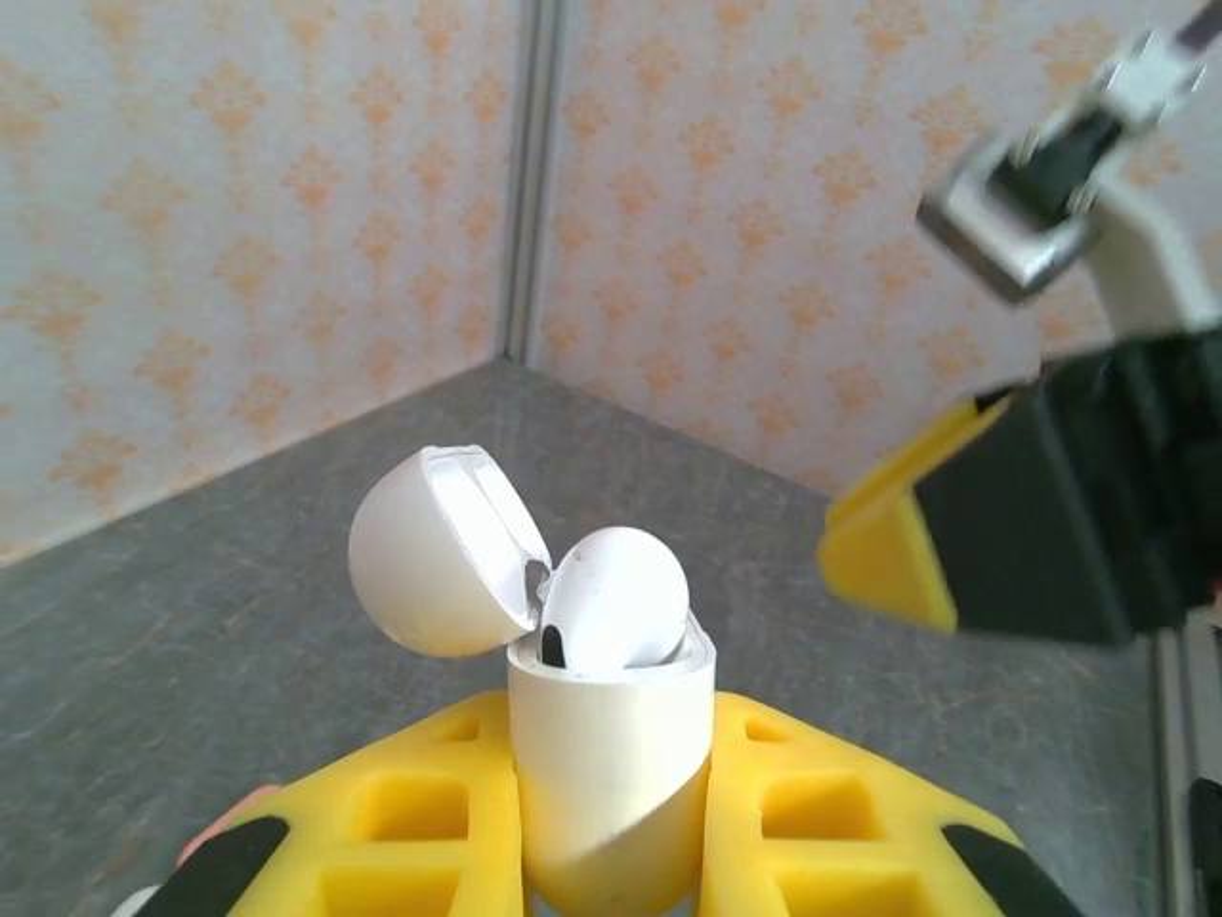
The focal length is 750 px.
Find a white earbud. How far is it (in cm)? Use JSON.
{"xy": [613, 597], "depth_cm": 7.4}
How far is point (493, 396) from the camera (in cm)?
82.0
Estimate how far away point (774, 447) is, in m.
0.819
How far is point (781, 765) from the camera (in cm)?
7.1
